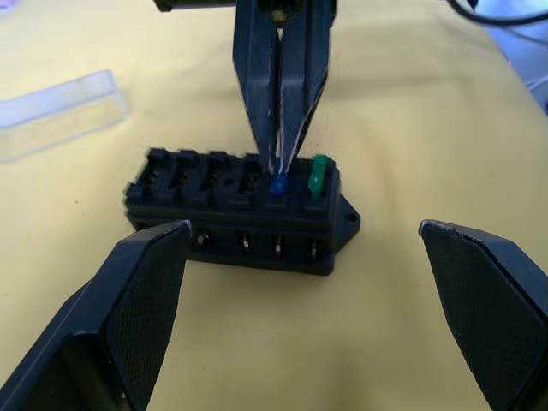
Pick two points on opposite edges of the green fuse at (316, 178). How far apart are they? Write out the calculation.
True span: about 1.7 cm
Edges: (313, 198), (320, 155)
Span in pixels = sqrt((320 - 313)^2 + (198 - 155)^2) = 44 px
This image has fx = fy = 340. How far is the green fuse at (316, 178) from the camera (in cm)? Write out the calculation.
Depth = focal length * true span / span in pixels = 340 * 1.7 / 44 = 13.1 cm
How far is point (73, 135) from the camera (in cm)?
22.5
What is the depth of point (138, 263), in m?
0.07
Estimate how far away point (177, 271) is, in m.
0.09
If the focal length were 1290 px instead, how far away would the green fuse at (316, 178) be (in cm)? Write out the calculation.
Depth = focal length * true span / span in pixels = 1290 * 1.7 / 44 = 49.8 cm
